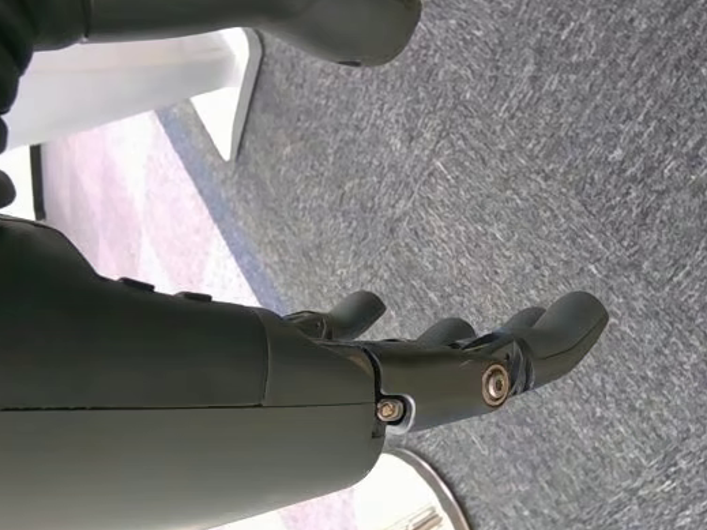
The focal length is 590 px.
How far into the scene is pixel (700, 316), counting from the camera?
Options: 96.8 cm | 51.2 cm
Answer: 51.2 cm
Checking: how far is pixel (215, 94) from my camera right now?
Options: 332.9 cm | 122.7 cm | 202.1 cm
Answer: 122.7 cm
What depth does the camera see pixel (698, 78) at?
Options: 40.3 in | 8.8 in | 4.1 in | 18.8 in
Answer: 18.8 in
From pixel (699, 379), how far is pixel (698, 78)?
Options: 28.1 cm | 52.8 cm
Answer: 28.1 cm
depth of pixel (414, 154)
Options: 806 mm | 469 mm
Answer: 806 mm
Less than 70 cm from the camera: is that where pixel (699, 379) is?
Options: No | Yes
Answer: Yes
